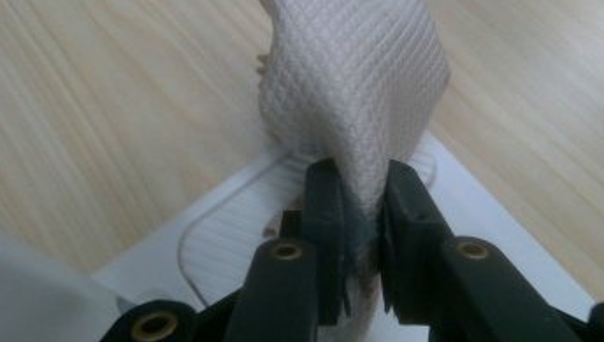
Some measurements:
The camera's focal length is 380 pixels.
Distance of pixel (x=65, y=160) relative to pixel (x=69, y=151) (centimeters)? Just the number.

0.4

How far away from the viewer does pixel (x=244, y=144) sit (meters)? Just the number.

0.156

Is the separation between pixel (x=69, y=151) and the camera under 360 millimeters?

Yep

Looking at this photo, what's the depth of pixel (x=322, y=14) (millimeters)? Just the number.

85

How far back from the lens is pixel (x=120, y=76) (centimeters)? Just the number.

16.9

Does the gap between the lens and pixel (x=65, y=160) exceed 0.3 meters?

Nope

